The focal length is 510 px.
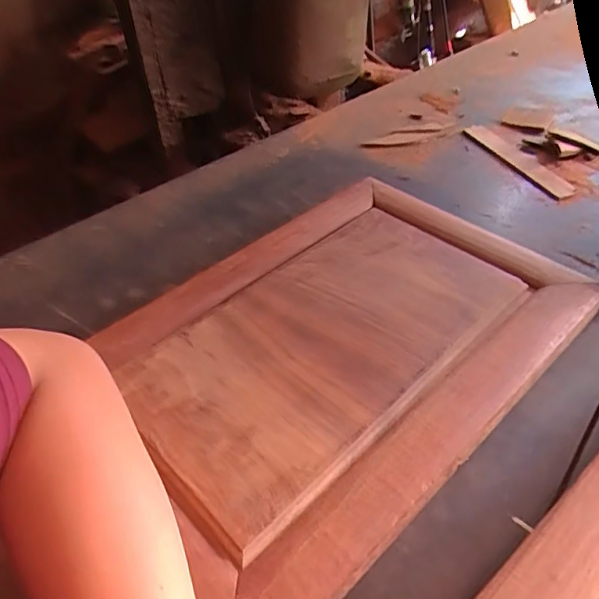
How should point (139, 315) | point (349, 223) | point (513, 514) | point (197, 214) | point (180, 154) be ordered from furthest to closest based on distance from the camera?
point (180, 154), point (197, 214), point (349, 223), point (139, 315), point (513, 514)

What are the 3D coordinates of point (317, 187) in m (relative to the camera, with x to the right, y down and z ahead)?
(0.020, -0.128, 0.586)

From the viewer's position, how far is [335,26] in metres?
0.85

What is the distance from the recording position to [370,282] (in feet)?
1.33

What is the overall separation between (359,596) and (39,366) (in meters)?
0.21

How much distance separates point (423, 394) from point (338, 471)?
78 mm

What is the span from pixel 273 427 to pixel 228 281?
139 mm

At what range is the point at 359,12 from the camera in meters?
0.88

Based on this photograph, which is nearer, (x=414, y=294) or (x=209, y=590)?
(x=209, y=590)

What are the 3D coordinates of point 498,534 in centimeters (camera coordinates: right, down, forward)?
(11.4, 13.5, 29.5)

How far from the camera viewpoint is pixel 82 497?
226 mm

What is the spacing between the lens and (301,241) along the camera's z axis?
0.45 metres

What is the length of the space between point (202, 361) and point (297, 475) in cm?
10.6

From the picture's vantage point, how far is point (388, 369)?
341 mm

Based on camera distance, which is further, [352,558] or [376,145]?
[376,145]

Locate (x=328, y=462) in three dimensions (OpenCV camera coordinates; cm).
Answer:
(1.7, 9.4, 29.6)

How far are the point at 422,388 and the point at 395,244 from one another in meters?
0.15

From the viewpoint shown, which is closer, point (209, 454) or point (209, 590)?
point (209, 590)

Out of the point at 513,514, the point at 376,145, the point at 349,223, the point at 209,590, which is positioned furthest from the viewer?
the point at 376,145

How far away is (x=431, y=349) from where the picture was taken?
353 mm

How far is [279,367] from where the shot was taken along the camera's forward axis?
0.34m

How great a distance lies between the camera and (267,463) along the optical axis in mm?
296

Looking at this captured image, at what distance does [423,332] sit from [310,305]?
85 mm
